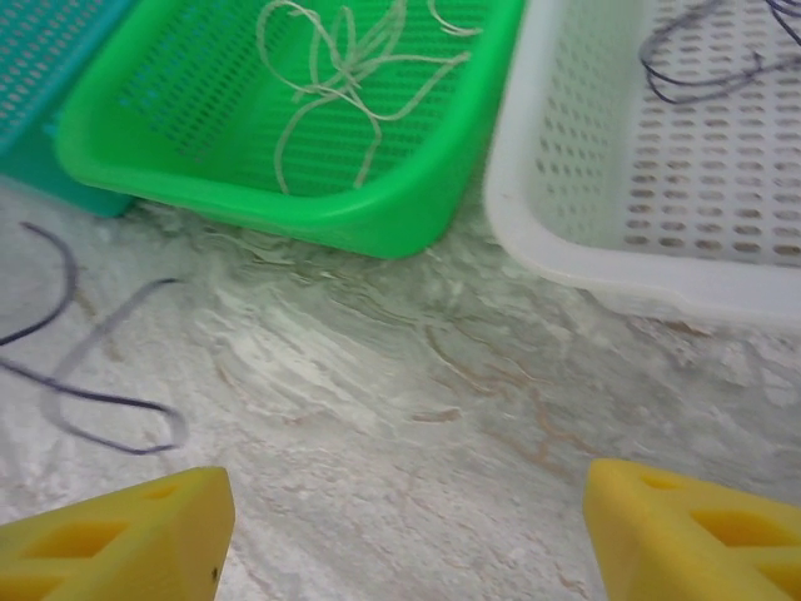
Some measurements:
1. Approach-axis distance from fingertips to the green basket @ x=177, y=118, please.
29.9 cm
2. What planar nudge makes the fingers point straight at the green basket @ x=177, y=118?
16.0 cm to the left, 4.2 cm up
3. the white basket @ x=618, y=188 relative to the jaws, all three axes please
11.6 cm to the right, 1.6 cm up, 19.1 cm forward
